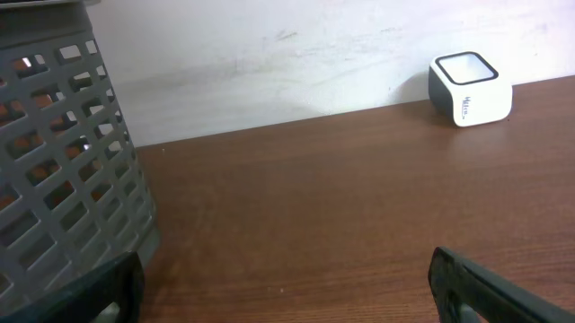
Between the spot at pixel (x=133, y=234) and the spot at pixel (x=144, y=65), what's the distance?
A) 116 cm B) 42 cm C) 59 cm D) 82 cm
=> B
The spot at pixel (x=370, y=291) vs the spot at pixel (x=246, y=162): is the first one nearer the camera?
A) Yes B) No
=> A
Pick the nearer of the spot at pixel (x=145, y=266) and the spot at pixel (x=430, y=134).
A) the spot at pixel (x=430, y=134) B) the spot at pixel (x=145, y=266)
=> B
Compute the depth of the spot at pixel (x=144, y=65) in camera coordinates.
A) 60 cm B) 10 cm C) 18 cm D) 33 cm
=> A
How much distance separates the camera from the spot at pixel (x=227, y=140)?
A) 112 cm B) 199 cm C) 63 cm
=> C
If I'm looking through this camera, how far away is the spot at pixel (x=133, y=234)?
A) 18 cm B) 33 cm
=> B
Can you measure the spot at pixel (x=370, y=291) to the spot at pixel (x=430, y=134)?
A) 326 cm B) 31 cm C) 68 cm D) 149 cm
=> B
